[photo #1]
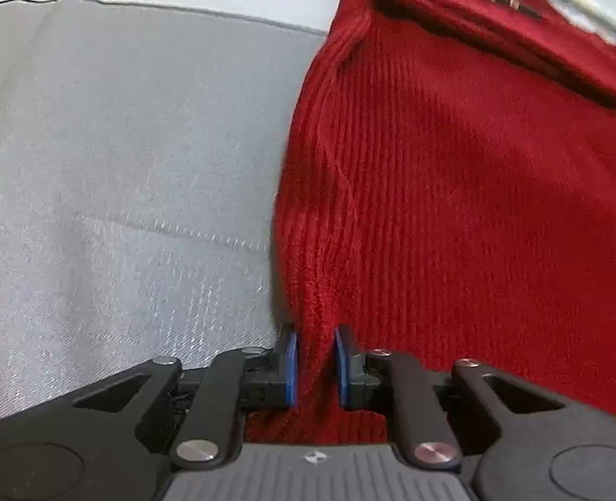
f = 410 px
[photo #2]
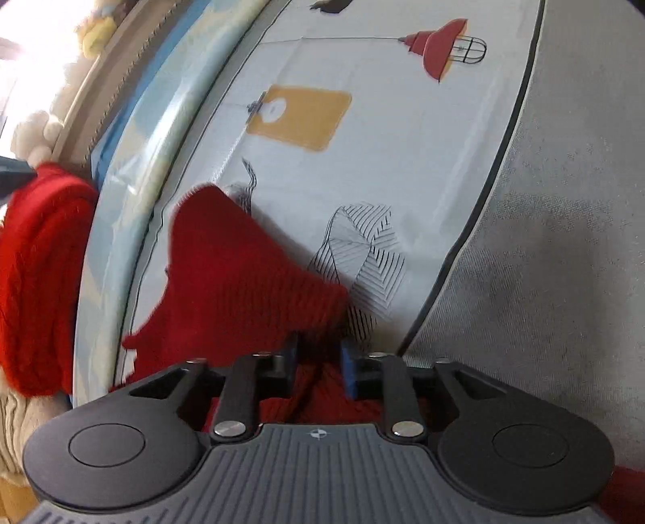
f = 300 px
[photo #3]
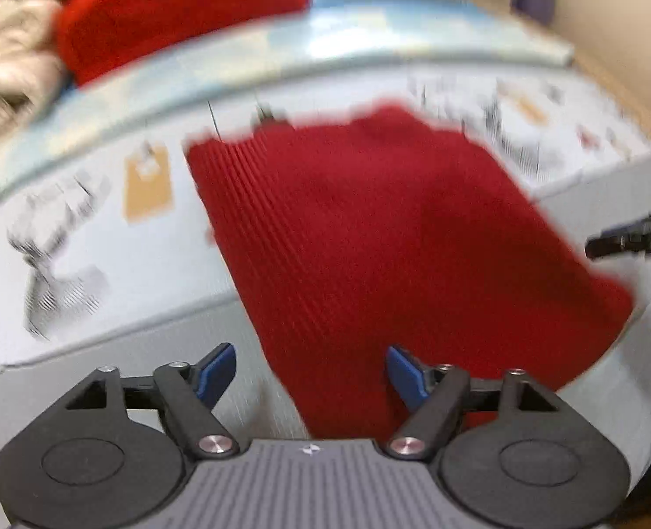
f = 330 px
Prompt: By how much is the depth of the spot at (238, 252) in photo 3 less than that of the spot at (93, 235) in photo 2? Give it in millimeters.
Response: 279 mm

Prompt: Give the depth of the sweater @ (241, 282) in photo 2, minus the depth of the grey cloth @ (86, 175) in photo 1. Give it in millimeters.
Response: -30 mm

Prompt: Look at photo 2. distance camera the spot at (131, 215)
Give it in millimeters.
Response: 384 mm

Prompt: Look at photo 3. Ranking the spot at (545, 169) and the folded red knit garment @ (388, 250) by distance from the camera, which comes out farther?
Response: the spot at (545, 169)

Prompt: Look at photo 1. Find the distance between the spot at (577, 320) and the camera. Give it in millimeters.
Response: 222 mm

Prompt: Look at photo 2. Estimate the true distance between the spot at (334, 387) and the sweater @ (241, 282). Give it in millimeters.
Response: 83 mm

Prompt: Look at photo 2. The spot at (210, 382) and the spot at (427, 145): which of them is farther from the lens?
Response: the spot at (427, 145)

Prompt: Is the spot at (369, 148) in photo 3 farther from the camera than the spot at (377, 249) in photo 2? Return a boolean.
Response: true

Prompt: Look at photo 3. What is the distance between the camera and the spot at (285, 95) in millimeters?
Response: 444 mm

